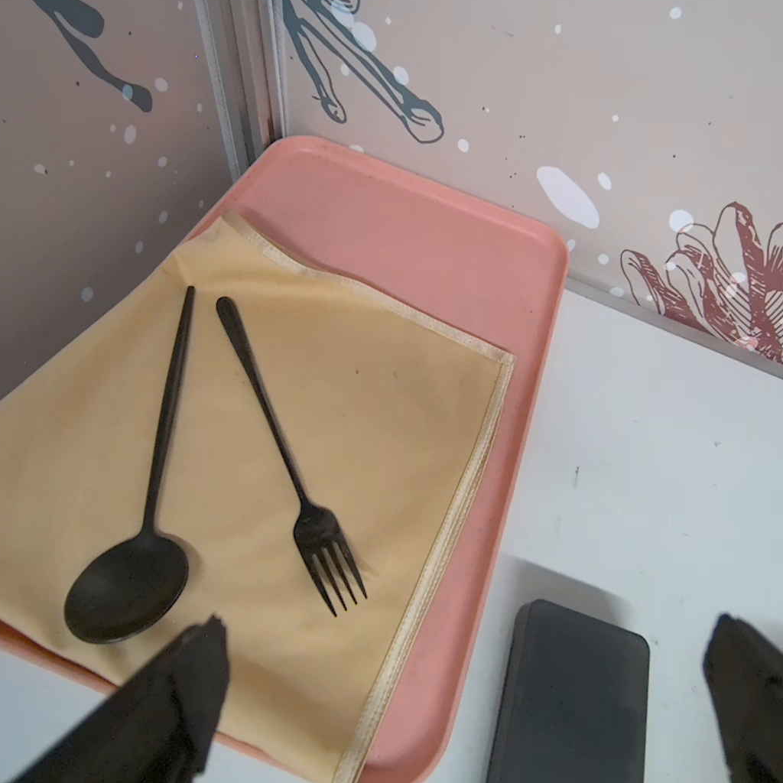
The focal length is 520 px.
The gripper must shift which way to line up with the black case @ x=569, y=706, left or right?
(a) left
(b) right
-> b
The gripper must shift which way to line up with the pink tray @ x=441, y=238, left or right?
(a) left
(b) right
-> a
Advance the TCP 20 cm along its approach direction: would it remain short of the pink tray @ x=441, y=238?
(a) No
(b) Yes
-> b
In the gripper's own coordinates, how far up or down is the black case @ x=569, y=706 from its approach axis?
(a) 17 cm up
(b) 17 cm down
-> b
Depth reading at the black case @ x=569, y=706?
(a) 2 cm
(b) 11 cm
(c) 25 cm
(d) 5 cm
-> c
